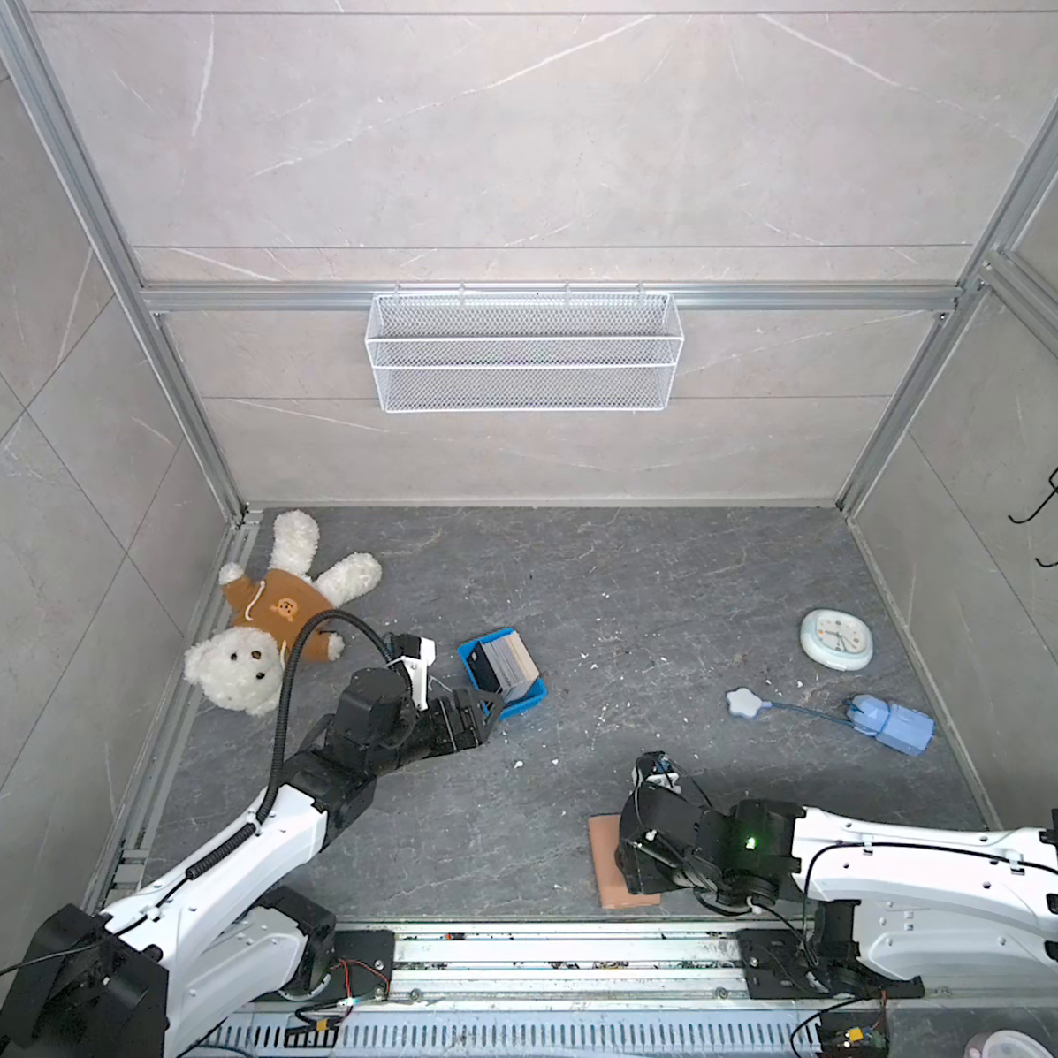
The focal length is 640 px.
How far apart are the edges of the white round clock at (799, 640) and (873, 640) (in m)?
0.120
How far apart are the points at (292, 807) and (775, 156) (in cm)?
93.0
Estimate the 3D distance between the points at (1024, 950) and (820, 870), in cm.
15.2
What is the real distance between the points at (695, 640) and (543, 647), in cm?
24.7
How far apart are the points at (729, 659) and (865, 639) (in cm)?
21.4
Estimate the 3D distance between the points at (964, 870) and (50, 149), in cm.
118.1
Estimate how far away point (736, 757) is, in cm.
92.1
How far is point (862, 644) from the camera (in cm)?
100.6
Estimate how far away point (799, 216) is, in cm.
86.9
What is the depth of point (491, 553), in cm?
115.8
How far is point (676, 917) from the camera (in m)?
0.791
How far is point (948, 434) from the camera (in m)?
1.019
